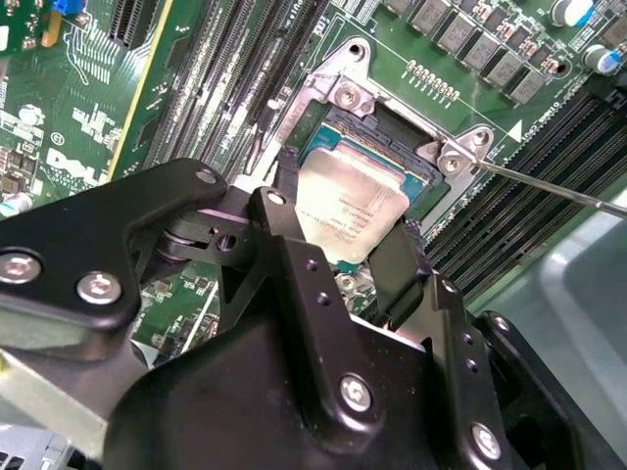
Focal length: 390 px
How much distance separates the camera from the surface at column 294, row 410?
Approx. 0.062 m

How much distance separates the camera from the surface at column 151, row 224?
Approx. 0.082 m

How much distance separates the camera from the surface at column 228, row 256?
Approx. 0.106 m

